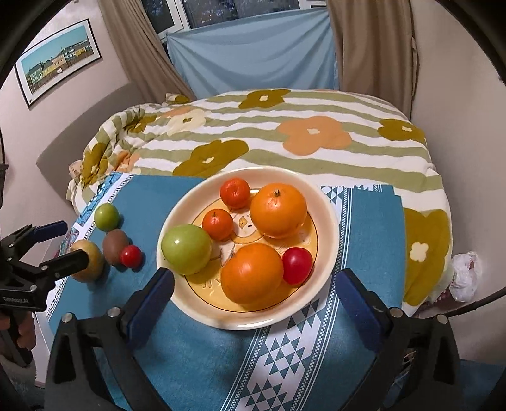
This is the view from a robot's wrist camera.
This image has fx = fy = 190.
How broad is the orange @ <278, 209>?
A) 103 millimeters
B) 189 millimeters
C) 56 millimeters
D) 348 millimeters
C) 56 millimeters
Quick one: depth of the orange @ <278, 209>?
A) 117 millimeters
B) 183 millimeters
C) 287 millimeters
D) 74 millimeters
B) 183 millimeters
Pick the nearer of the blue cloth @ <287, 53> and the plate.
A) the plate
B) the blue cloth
A) the plate
